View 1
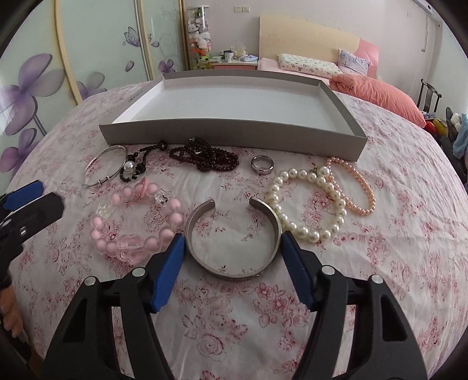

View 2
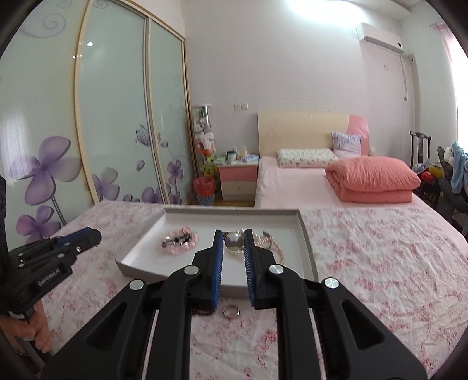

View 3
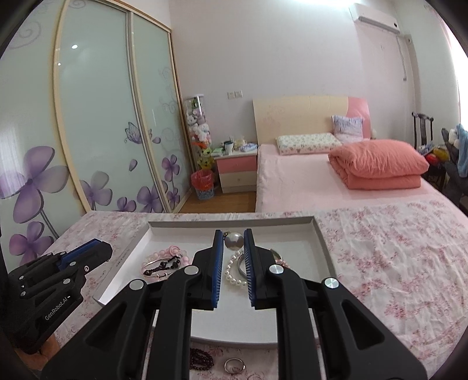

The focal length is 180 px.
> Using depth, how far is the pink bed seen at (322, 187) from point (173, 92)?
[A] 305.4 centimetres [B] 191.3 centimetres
B
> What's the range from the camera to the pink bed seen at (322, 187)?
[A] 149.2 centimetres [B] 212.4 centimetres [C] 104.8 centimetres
C
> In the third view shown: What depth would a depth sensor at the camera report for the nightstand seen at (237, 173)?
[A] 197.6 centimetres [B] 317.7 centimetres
A
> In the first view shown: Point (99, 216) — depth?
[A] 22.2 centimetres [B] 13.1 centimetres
B
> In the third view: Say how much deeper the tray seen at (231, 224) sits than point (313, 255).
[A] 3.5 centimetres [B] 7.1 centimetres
B
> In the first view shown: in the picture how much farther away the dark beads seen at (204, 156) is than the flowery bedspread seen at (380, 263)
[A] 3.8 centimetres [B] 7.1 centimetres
B
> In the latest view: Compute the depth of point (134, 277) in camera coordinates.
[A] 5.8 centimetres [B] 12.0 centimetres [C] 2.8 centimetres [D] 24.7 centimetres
D
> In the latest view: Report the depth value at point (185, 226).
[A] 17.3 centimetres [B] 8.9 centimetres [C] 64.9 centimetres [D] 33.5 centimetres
D
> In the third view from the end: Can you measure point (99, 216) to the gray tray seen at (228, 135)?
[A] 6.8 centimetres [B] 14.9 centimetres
B
